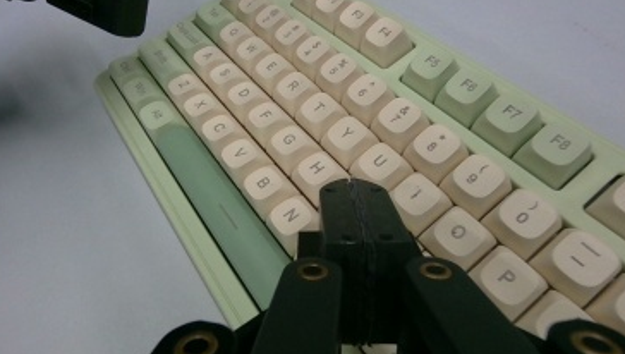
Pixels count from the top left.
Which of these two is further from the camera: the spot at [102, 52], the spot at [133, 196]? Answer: the spot at [102, 52]
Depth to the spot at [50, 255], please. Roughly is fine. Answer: 7 in
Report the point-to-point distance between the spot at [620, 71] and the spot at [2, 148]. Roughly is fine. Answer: 14 in
